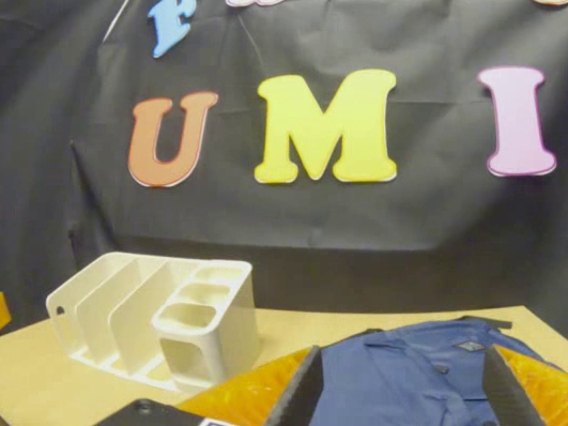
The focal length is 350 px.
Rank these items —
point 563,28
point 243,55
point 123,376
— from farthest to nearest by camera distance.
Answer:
1. point 243,55
2. point 563,28
3. point 123,376

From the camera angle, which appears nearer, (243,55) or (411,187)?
(411,187)

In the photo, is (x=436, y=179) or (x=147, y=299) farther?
(x=436, y=179)

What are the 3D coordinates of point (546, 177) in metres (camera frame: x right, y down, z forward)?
(0.551, -0.098, 0.596)

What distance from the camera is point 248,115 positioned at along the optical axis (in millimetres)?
907

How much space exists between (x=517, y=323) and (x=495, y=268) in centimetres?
15.6

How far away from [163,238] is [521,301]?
3.193 feet

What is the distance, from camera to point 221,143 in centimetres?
92.8

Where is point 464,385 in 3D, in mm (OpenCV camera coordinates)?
(208, 248, 344)

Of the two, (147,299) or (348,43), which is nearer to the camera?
(147,299)

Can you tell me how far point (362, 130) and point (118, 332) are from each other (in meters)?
0.683

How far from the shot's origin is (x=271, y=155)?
2.880ft

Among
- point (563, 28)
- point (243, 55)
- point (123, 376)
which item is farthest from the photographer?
point (243, 55)

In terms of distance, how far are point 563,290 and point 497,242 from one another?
0.731 ft

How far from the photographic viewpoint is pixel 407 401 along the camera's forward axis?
33.9cm

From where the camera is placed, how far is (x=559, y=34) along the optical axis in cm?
55.1

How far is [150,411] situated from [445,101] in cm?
82.4

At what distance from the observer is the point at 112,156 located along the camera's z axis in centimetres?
107.3

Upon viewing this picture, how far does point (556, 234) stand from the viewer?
60.1 centimetres

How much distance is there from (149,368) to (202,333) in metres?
0.199

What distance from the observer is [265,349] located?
0.634 meters

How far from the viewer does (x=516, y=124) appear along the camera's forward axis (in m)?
0.607

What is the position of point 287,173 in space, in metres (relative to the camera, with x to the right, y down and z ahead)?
(0.006, -0.108, 0.857)
